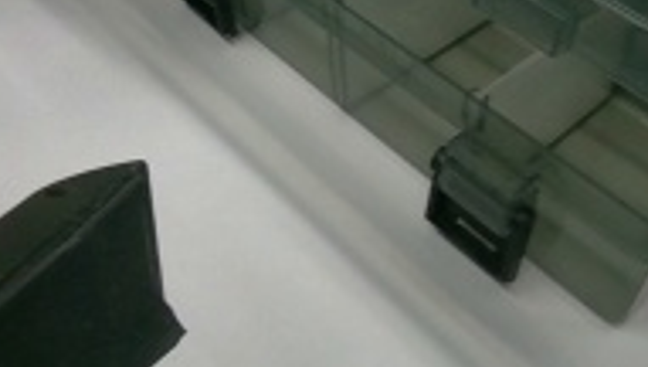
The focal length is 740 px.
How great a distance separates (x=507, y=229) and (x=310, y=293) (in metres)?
0.05

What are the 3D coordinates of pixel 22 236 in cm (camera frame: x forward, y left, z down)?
(7.5, 2.8, 0.5)

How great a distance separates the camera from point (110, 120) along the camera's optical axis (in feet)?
0.71

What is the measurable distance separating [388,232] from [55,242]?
4.69 inches

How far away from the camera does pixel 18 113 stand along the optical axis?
22.1 cm

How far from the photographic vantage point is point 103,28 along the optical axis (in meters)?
0.24

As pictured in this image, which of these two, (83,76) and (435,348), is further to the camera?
(83,76)

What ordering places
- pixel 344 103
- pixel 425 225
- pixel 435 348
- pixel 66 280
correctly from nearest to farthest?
pixel 66 280 < pixel 435 348 < pixel 425 225 < pixel 344 103

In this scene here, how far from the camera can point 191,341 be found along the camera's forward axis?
0.564 ft

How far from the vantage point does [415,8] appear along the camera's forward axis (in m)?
0.20

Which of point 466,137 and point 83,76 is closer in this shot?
point 466,137

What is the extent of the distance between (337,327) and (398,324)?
14 mm

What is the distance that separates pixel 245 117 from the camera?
215 millimetres

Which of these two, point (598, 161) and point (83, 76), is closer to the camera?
point (598, 161)

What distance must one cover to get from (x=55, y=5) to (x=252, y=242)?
120 mm

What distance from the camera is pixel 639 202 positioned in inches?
7.21

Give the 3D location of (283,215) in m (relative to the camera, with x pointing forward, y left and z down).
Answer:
(0.192, 0.009, 0.008)

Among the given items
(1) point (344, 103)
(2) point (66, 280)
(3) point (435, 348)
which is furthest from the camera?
(1) point (344, 103)

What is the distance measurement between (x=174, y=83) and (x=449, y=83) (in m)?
0.10

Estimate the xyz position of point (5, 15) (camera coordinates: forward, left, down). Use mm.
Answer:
(251, 100, -54)

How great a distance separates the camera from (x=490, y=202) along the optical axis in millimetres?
155

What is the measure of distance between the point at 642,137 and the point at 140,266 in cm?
15.6

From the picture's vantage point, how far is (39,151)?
0.694ft
